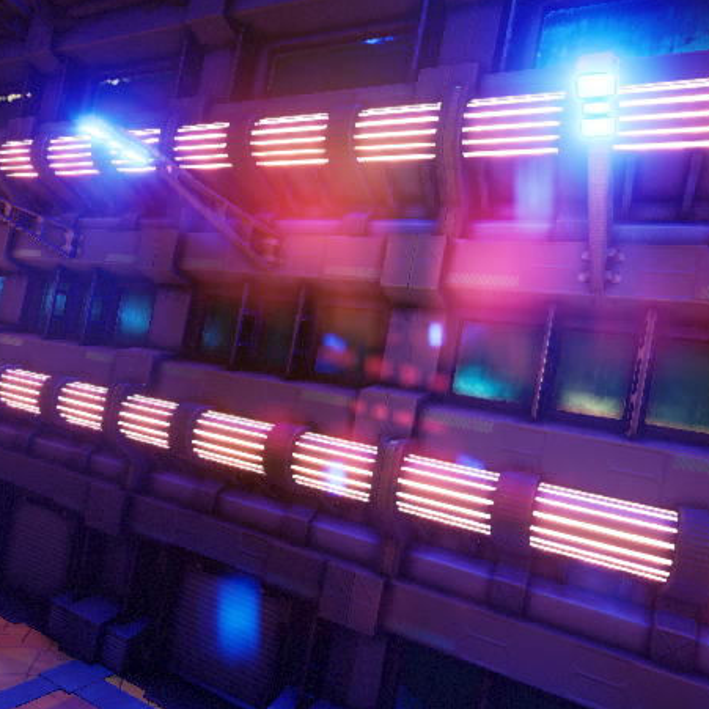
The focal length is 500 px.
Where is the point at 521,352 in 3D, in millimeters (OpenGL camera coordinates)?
(2369, 2, -6953)

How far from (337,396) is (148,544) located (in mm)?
4850

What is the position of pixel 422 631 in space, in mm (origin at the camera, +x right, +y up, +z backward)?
(885, -3594, -6178)

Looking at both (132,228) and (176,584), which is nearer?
(176,584)

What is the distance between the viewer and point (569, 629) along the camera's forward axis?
18.5 feet

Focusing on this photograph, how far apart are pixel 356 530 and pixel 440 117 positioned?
578 cm

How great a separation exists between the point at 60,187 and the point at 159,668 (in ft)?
31.6

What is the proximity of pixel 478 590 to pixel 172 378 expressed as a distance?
610 centimetres

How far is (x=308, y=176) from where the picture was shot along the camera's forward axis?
27.2 ft

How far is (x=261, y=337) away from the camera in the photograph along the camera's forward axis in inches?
357

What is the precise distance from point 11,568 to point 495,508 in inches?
429

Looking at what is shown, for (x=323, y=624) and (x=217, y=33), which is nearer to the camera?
(x=323, y=624)

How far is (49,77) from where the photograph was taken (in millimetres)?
13028

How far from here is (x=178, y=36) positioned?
10.7 m

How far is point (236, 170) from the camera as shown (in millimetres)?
8634

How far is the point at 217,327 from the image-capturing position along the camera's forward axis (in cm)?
966

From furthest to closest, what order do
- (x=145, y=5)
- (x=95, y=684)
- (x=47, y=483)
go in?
(x=145, y=5)
(x=47, y=483)
(x=95, y=684)

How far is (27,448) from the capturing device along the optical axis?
1087 centimetres

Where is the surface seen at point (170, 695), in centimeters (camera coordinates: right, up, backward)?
(-298, -558, -801)

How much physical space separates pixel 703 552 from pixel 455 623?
3001 mm

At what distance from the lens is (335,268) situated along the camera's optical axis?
7.81 m

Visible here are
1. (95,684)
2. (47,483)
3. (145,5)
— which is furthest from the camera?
(145,5)
